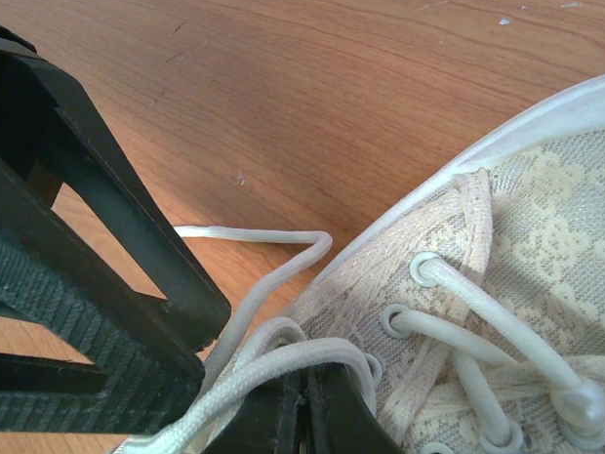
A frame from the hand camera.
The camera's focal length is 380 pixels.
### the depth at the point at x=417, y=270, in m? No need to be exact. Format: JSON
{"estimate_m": 0.10}

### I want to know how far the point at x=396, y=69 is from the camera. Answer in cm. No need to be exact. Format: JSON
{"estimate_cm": 18}

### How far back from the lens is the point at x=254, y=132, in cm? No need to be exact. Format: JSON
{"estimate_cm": 19}

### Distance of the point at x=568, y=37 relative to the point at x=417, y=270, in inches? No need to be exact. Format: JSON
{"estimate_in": 5}

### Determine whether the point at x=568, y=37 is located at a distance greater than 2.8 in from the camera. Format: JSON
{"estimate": true}

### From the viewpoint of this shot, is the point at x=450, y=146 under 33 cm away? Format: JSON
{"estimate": true}

